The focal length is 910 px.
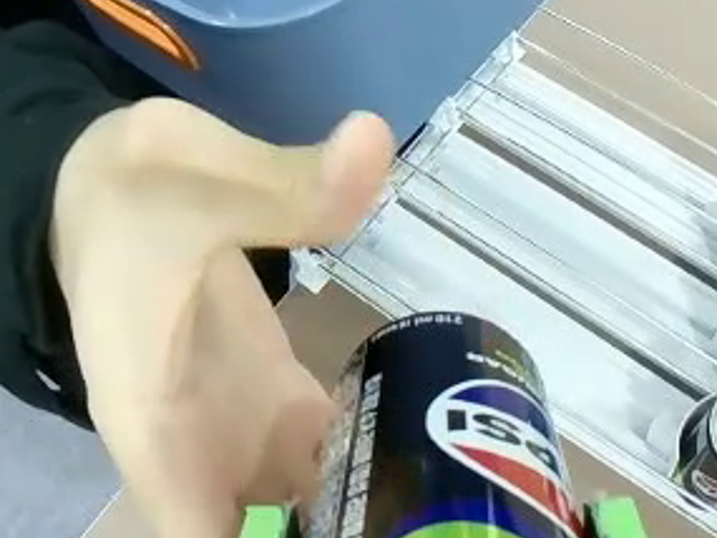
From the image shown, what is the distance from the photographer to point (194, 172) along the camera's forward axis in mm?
218

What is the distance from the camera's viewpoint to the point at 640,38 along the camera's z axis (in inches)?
25.99

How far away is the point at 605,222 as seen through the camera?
603 mm

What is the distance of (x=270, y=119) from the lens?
1.079 ft

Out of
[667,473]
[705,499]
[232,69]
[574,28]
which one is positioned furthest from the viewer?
[574,28]

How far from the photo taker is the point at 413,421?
14.6 centimetres

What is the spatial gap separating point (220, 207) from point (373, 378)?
0.239 ft

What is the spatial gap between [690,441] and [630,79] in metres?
0.297

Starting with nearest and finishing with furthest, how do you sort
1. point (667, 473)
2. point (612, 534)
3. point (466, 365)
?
point (612, 534)
point (466, 365)
point (667, 473)

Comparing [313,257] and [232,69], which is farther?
[313,257]

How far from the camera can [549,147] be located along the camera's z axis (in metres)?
0.632

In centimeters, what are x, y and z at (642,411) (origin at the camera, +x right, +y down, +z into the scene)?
(17.8, 9.0, 54.6)

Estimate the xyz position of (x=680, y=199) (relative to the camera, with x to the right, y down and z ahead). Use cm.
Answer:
(22.3, -4.8, 59.9)

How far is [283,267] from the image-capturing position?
0.642 metres

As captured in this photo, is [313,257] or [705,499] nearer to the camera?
[705,499]

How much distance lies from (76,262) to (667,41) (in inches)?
21.70

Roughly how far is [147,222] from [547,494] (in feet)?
0.435

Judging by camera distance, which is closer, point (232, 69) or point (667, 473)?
point (232, 69)

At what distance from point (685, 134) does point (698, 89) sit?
4.3 centimetres

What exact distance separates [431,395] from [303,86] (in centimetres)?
17.8

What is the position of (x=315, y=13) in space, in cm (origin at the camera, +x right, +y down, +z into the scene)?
(-1.4, -7.9, 27.2)

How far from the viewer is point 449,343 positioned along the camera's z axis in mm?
173

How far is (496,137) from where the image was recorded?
64.0 centimetres
